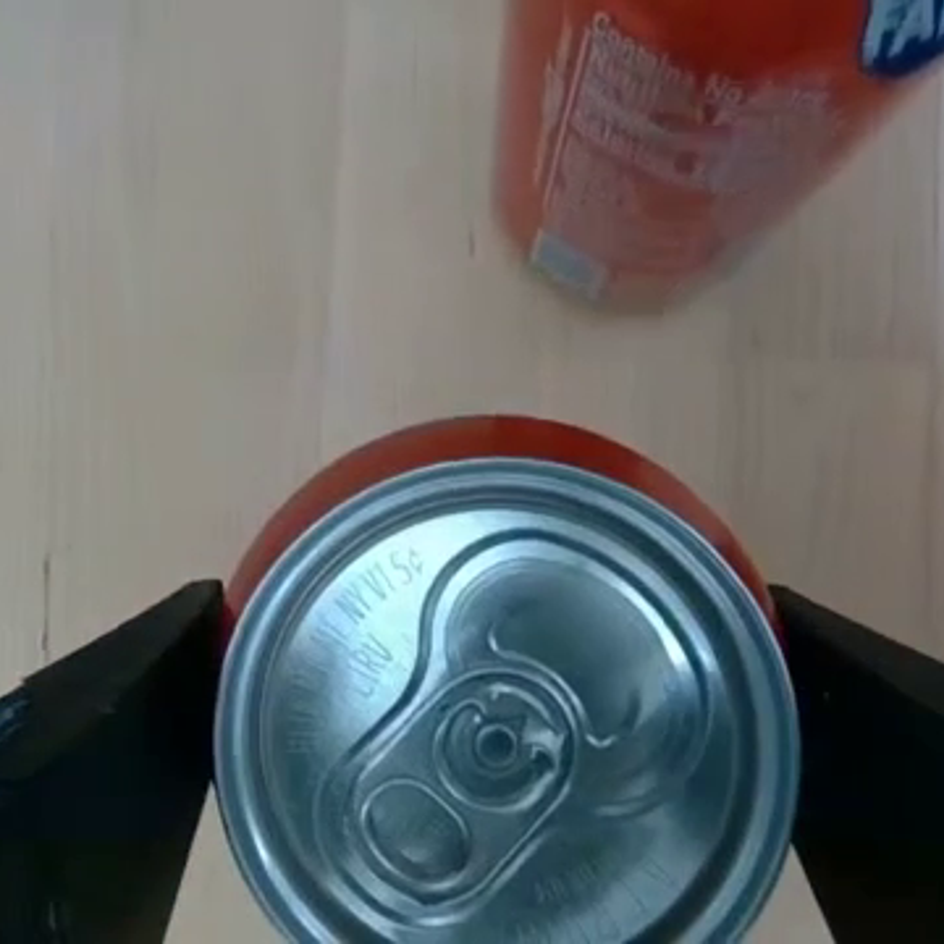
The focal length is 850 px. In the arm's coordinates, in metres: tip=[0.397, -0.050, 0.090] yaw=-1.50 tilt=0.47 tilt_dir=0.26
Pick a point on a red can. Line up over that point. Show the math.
Red can: at (499, 706)
Where the gripper would land: (455, 629)
Gap right in the picture ≈ 0.005 m
Gap up in the picture ≈ -0.006 m
Picture right, in the arm's axes = (cos(yaw), sin(yaw)) = (cos(-1.50), sin(-1.50)) = (0.071, -0.997)
Picture up, in the arm's axes = (-sin(yaw), cos(yaw)) = (0.997, 0.071)
Move = gap right × picture right + gap up × picture up = 0.005 × (0.071, -0.997) + (-0.006) × (0.997, 0.071) = (-0.006, -0.005) m
New position = tip + move = (0.397, -0.050) + (-0.006, -0.005) = (0.391, -0.055) m
Distance to move = √((-0.006)² + (-0.005)²) = 0.008 m
Lined up before the move (within 0.02 m)? 0.008 < 0.02, so yes
